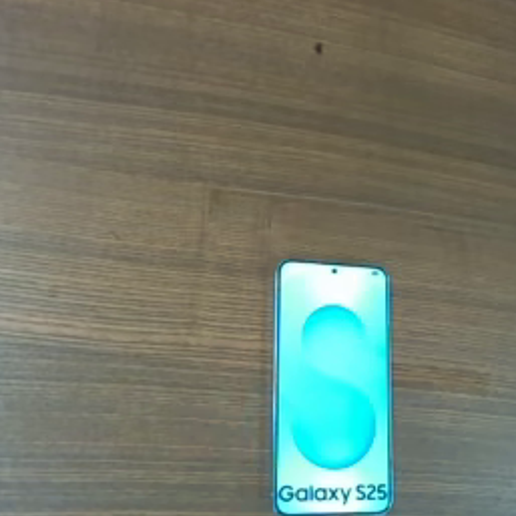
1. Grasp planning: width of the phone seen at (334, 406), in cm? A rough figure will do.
~7cm.
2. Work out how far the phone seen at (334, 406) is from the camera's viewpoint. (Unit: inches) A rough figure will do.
~15in.
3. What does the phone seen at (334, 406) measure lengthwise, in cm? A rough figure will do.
~14cm.
